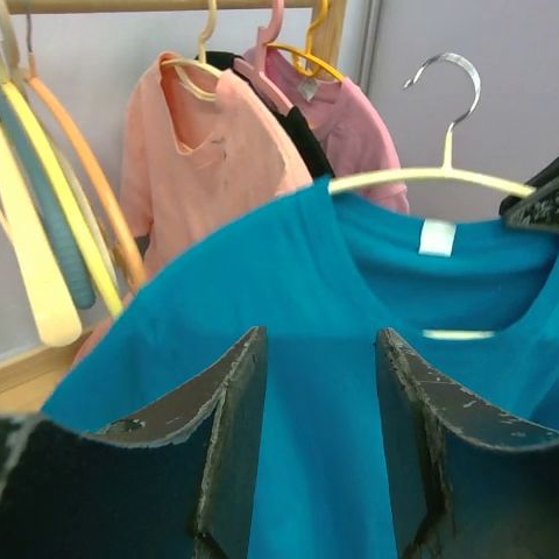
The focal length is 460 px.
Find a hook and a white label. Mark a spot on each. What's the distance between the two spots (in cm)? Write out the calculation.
Hook: pixel (447, 57), depth ≈ 83.7 cm
White label: pixel (437, 233), depth ≈ 32.7 cm
Gap in the image plane ≈ 40.8 cm
Depth gap = 83.7 - 32.7 = 51.0 cm
Distance = √(gap in the image plane² + depth gap²) = √(40.8² + 51.0²) = 65.3 cm
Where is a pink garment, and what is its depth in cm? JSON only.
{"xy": [352, 133], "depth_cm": 55.4}
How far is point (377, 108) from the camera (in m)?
0.996
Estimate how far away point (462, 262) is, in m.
0.324
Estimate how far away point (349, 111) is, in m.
0.549
